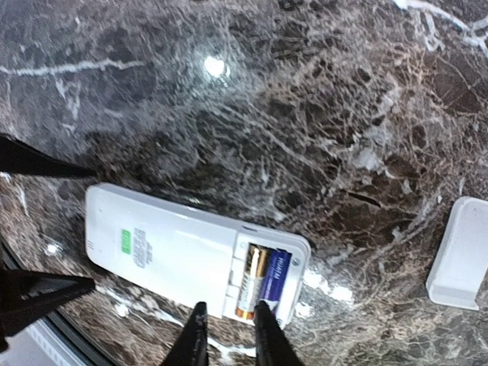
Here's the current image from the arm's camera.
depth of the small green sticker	0.151 meters
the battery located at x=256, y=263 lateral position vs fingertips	0.012 meters right
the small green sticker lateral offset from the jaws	0.061 meters left
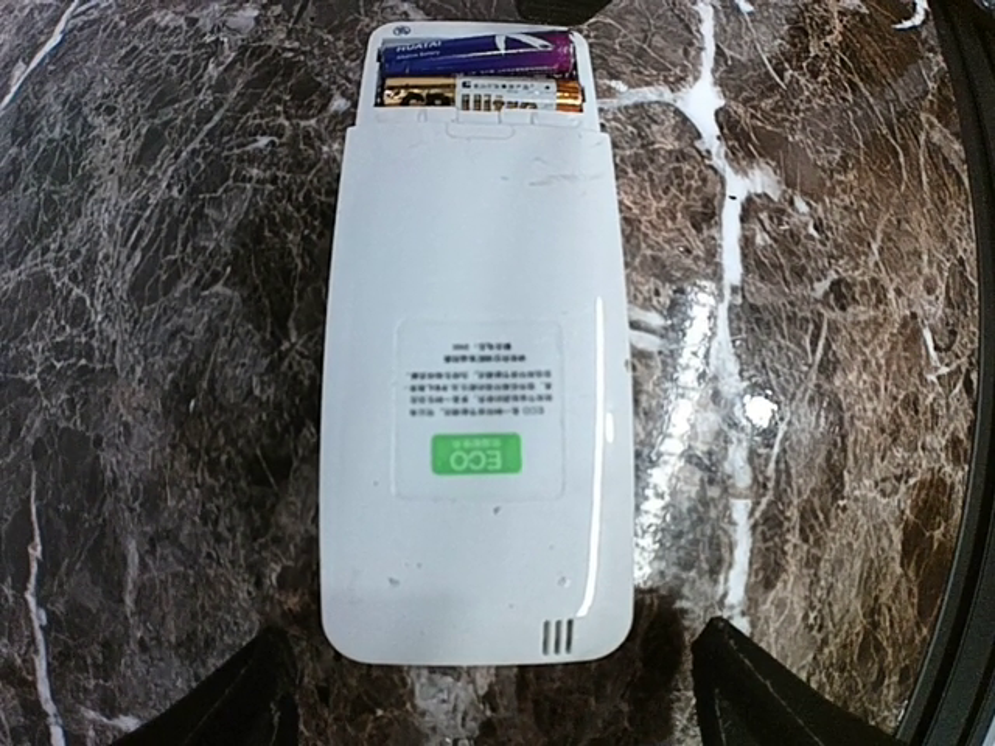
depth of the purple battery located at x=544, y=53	0.101 meters
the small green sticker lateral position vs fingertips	0.007 meters left
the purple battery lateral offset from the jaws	0.010 meters right
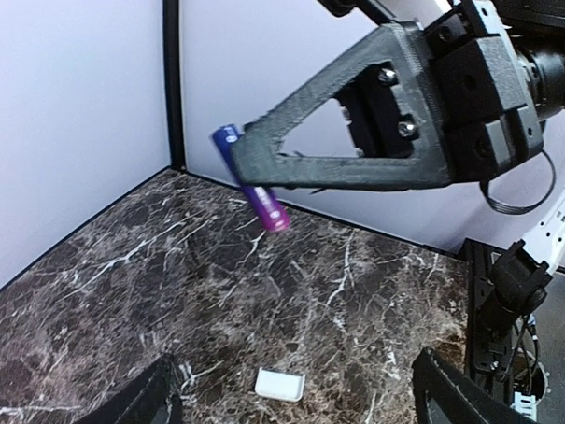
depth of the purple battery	0.113 meters
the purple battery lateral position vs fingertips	0.013 meters left
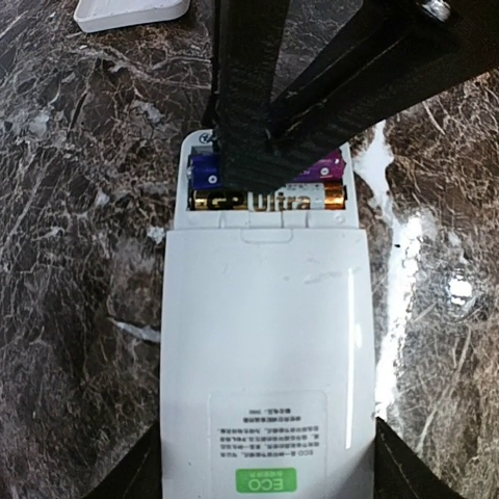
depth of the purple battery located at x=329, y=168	0.099 meters
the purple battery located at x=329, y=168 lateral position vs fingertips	0.017 meters right
